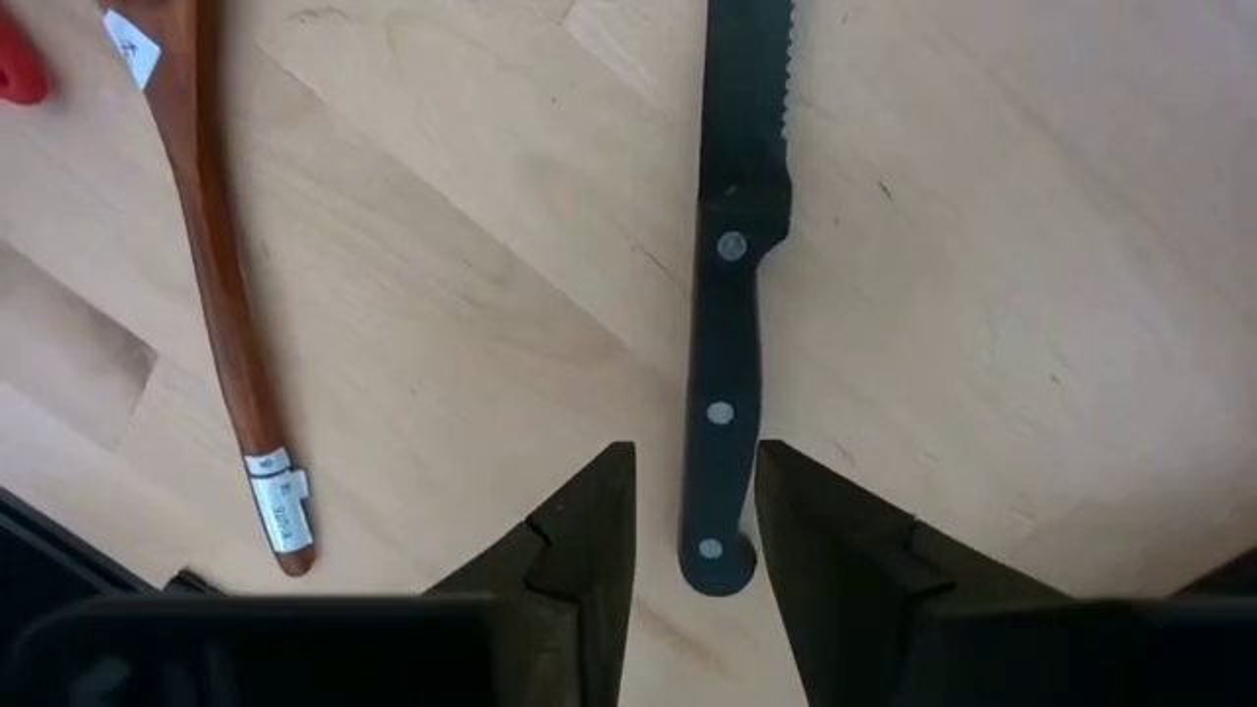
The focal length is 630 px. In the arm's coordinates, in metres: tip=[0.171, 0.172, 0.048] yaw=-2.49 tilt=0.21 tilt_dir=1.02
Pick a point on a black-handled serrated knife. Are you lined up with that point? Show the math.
Black-handled serrated knife: at (725, 354)
Where the gripper would land: (714, 350)
Offset right in the image ≈ 0.003 m
Offset up in the image ≈ -0.001 m
Image right, in the arm's axes = (cos(yaw), sin(yaw)) = (cos(-2.49), sin(-2.49)) = (-0.795, -0.606)
Image up, in the arm's axes = (-sin(yaw), cos(yaw)) = (0.606, -0.795)
Move = offset right × image right + offset up × image up = 0.003 × (-0.795, -0.606) + (-0.001) × (0.606, -0.795) = (-0.003, -0.001) m
New position = tip + move = (0.171, 0.172) + (-0.003, -0.001) = (0.168, 0.171) m
Distance to move = √((-0.003)² + (-0.001)²) = 0.003 m
Lined up (within 0.02 m)? 0.003 < 0.02, so yes
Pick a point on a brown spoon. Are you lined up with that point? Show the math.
Brown spoon: at (218, 295)
Where the gripper would land: (714, 350)
Offset right in the image ≈ -0.131 m
Offset up in the image ≈ 0.006 m
Image right, in the arm's axes = (cos(yaw), sin(yaw)) = (cos(-2.49), sin(-2.49)) = (-0.795, -0.606)
Image up, in the arm's axes = (-sin(yaw), cos(yaw)) = (0.606, -0.795)
Move = offset right × image right + offset up × image up = -0.131 × (-0.795, -0.606) + 0.006 × (0.606, -0.795) = (0.108, 0.075) m
New position = tip + move = (0.171, 0.172) + (0.108, 0.075) = (0.279, 0.247) m
Distance to move = √(0.108² + 0.075²) = 0.131 m
Lined up (within 0.02 m)? 0.131 ≥ 0.02, so no
